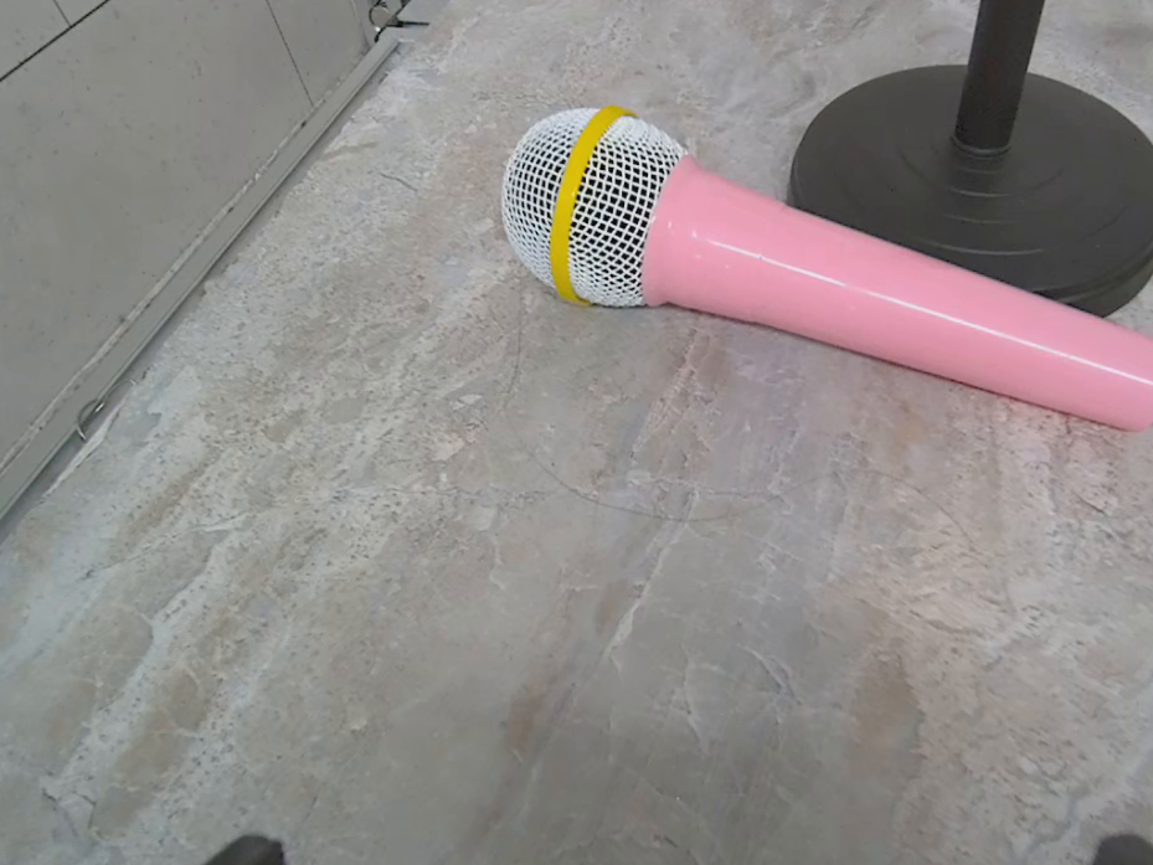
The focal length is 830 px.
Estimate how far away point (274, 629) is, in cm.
18.5
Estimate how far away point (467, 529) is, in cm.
19.7
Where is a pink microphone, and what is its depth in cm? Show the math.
Location: (639, 232)
Edge pixels: (508, 167), (1104, 424)
Size in the image = sqrt((1104 - 508)^2 + (424 - 167)^2) = 649 px
True size ≈ 16.4 cm
Depth = focal length * true size / size in the image = 830 * 16.4 / 649 = 21.0 cm
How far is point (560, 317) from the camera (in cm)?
24.0
